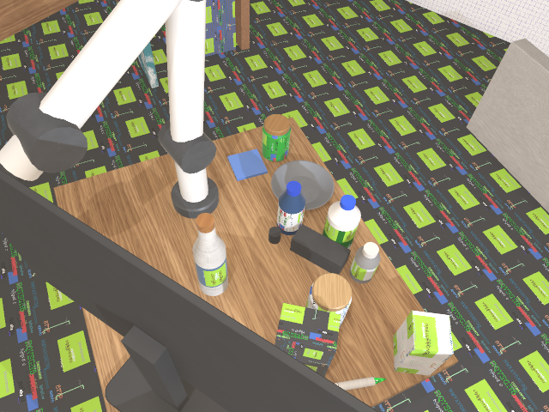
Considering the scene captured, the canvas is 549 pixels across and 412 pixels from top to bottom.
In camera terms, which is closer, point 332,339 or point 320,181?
point 332,339

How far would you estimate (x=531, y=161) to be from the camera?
226.8cm

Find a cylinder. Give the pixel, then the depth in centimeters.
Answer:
(274, 235), 99.2 centimeters

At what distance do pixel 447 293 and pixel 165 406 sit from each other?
151.9 cm

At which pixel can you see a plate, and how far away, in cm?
[310,180], 111.8 cm

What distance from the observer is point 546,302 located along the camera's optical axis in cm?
199.1

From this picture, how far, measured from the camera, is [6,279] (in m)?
1.941

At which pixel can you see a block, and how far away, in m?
(319,250), 0.954 m

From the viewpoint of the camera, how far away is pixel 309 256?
97.8 cm

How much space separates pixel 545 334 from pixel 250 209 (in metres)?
1.536

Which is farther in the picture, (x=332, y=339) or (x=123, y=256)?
(x=332, y=339)

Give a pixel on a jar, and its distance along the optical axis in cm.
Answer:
[330,294], 81.7 cm

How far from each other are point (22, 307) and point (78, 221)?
1711 millimetres

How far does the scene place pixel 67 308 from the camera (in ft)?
6.164

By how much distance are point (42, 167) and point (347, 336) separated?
615mm

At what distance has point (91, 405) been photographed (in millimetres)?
1670

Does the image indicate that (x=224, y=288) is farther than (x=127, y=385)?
Yes

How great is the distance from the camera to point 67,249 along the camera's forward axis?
51.7cm

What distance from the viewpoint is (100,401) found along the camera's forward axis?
168.0 cm

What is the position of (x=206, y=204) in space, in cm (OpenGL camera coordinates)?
(-15.1, 0.3, -102.4)

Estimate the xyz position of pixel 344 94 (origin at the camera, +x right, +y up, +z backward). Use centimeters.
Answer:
(41.2, 65.5, -272.0)
